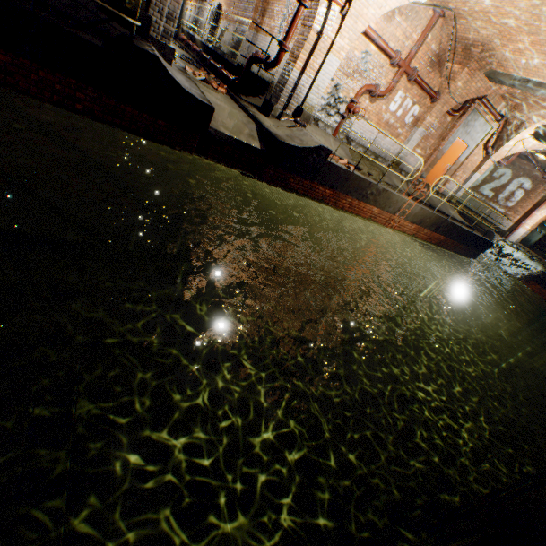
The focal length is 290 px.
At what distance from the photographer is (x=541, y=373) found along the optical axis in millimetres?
16432

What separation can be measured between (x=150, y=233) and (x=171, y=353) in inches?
125

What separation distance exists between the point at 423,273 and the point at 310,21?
1188 cm

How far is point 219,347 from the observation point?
794 centimetres

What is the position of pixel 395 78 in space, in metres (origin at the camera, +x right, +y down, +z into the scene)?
(4.03, -6.38, 9.38)

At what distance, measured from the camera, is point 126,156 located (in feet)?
20.3

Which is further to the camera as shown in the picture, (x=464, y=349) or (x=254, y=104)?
(x=464, y=349)

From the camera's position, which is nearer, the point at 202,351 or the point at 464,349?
the point at 202,351

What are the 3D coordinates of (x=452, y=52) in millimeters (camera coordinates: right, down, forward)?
(5888, -7246, 9393)

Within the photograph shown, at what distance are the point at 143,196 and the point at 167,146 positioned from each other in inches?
53.4

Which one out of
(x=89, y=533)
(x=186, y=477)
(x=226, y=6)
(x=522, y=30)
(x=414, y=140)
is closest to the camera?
(x=89, y=533)

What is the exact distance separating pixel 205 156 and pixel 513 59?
922 centimetres

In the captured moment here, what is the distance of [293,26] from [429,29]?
453 centimetres

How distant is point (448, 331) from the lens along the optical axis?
16.6 metres

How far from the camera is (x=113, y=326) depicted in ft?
22.1

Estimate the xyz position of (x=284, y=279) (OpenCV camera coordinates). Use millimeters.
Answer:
(428, 237, 10680)

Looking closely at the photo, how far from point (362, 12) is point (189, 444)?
11331mm

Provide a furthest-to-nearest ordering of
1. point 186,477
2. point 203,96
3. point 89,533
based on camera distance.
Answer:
point 203,96 → point 186,477 → point 89,533

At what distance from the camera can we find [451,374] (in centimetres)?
1327

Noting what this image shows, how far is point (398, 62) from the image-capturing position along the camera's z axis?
29.6 ft

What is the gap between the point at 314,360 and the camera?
9519mm

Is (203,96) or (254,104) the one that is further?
(254,104)

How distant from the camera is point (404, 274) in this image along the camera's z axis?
558 inches
